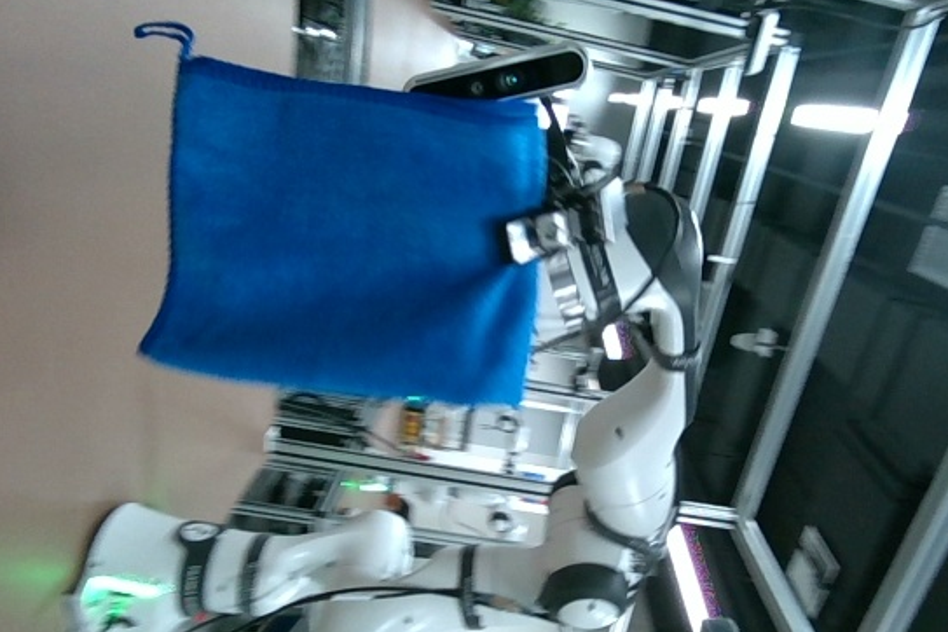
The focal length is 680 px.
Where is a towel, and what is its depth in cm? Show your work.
Location: (341, 212)
Edge pixels: (317, 390), (343, 85)
Size in the image = √((343 − 317)² + (390 − 85)²) = 306 px
Real size ≈ 16.2 cm
Depth = focal length × real size ÷ size in the image = 680 × 16.2 ÷ 306 = 36.0 cm
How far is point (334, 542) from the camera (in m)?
0.892
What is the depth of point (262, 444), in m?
1.468
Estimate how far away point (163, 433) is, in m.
0.987
